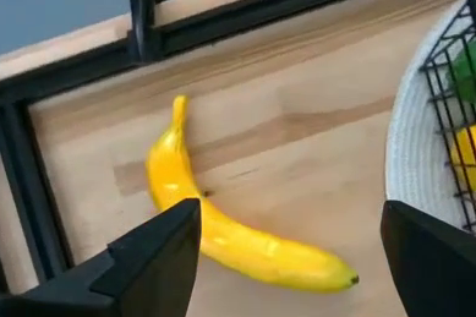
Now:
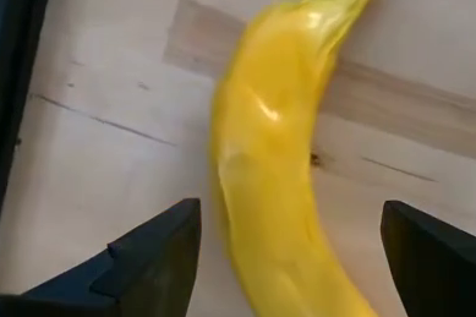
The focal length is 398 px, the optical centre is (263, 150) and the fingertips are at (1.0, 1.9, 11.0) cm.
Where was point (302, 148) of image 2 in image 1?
[193, 190]
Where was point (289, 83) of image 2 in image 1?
[173, 171]
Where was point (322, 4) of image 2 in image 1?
[167, 136]
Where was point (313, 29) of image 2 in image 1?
[169, 147]
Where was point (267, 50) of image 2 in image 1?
[158, 165]
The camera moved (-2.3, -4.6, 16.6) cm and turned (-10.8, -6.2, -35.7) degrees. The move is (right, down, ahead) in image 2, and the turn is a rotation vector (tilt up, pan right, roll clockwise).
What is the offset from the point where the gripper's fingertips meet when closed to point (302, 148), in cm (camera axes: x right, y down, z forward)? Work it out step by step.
Match in image 1: (193, 190)
Lens distortion: small
With the camera's turn undone = (193, 190) rotated by (10.8, 6.2, 35.7) degrees = (246, 84)
Shift in y = 84 − 148 = -64 px
Pixels from centre = 84 − 150 = -66 px
Depth = (focal length × move down − pixels from centre × move ahead) / shift = (398 × (-4.6) − (-66) × 16.6) / (-64) = (-1830.8 − (-1095.6)) / (-64) = -735.2 / (-64) = 11.5 cm
Right of the camera = (x − centre x) × depth / focal length = (302 − 263) × 11.5 / 398 = 1.1 cm
Down from the camera = (y − centre y) × depth / focal length = (148 − 150) × 11.5 / 398 = -0.1 cm
Offset = (right, down, depth) − fingertips = (1.1, -0.1, 11.5) − (1.0, 1.9, 11.0) = (0.1, -2.0, 0.5) cm
Between the fingers? maybe
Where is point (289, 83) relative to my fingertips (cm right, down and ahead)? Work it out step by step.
Match in image 1: (173, 171)
Lens distortion: small
With the camera's turn undone = (173, 171) rotated by (10.8, 6.2, 35.7) degrees = (241, 57)
Shift in x = 241 − 289 = -48 px
Pixels from centre = 241 − 263 = -22 px
Depth = (focal length × move right − pixels from centre × move ahead) / shift = (398 × (-2.3) − (-22) × 16.6) / (-48) = (-915.4 − (-365.2)) / (-48) = -550.2 / (-48) = 11.5 cm
Right of the camera = (x − centre x) × depth / focal length = (289 − 263) × 11.5 / 398 = 0.8 cm
Down from the camera = (y − centre y) × depth / focal length = (83 − 150) × 11.5 / 398 = -1.9 cm
Offset = (right, down, depth) − fingertips = (0.8, -1.9, 11.5) − (1.0, 1.9, 11.0) = (-0.2, -3.8, 0.5) cm
Between the fingers? no
